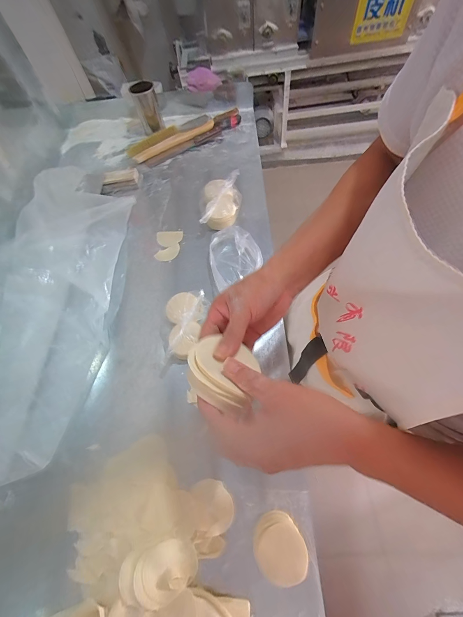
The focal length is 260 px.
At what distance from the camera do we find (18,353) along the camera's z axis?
2.180ft

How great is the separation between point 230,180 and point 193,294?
43.0cm

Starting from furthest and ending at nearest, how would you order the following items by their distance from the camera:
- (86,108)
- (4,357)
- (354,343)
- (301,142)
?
(301,142) → (86,108) → (4,357) → (354,343)

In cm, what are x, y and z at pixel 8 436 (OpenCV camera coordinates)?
(-50.2, 29.0, 58.7)

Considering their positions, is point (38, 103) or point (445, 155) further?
point (38, 103)

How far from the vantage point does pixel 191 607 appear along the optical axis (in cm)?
45.6

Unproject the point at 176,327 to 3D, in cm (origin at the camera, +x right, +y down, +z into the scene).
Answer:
(-14.0, 4.8, 66.4)

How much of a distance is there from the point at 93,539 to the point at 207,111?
1.50 meters

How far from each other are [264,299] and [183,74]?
6.960ft

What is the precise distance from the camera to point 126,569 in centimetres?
48.2

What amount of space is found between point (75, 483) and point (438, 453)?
67.7 centimetres

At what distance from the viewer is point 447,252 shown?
7.13 inches

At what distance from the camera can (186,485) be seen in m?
0.56

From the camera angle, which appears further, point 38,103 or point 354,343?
point 38,103

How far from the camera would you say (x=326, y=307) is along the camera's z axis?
0.38 meters

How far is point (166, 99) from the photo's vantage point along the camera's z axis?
1.12 m

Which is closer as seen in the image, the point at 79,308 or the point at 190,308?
the point at 190,308

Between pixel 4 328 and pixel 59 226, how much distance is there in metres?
0.30

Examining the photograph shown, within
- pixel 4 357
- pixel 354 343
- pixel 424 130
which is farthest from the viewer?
pixel 4 357

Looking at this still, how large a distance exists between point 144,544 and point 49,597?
20.9cm

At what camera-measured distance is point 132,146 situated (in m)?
1.08

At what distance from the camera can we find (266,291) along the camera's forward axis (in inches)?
12.71

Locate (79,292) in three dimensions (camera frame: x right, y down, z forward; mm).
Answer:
(-428, -44, 730)
